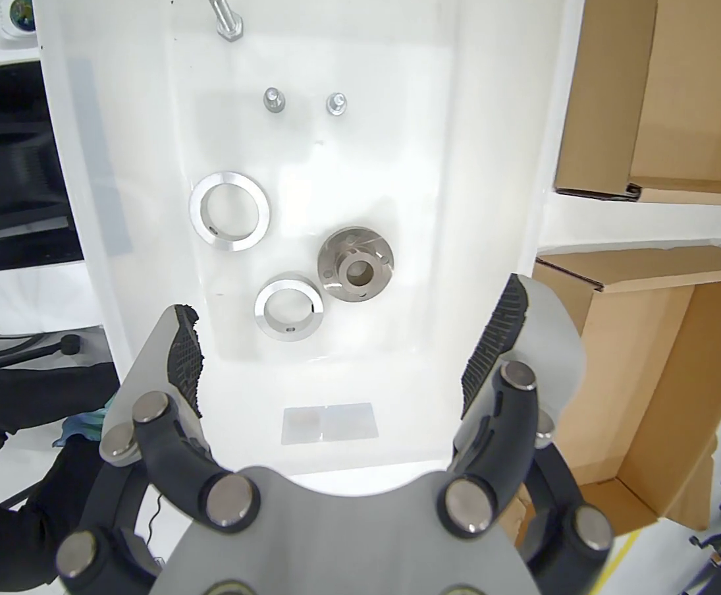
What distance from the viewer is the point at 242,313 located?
0.241 meters

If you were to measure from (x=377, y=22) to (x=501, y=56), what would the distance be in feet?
0.276

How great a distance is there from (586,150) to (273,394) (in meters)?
0.299

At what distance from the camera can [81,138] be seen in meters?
0.177

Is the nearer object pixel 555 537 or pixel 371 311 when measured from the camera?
pixel 555 537

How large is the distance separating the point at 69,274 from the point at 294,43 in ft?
1.975

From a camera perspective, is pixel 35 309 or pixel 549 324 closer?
pixel 549 324

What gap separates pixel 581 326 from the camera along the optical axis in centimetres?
21.0

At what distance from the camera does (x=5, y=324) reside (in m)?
0.547

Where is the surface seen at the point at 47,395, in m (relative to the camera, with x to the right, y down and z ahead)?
(-0.693, 0.216, 0.651)

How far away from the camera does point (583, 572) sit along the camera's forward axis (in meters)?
0.058

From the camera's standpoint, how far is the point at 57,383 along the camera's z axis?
677 millimetres

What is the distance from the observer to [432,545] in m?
0.054

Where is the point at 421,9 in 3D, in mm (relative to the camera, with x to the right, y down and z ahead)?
(37, -174, 177)

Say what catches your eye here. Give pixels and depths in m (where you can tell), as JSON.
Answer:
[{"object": "wide bright ring", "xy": [194, 212]}, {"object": "duller flanged hub", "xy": [330, 267], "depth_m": 0.223}, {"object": "smaller ring", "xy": [259, 308]}, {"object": "long hex bolt", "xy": [222, 14], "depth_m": 0.152}]

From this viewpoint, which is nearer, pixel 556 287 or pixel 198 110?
pixel 198 110

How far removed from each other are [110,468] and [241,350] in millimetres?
182

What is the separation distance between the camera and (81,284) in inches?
21.12
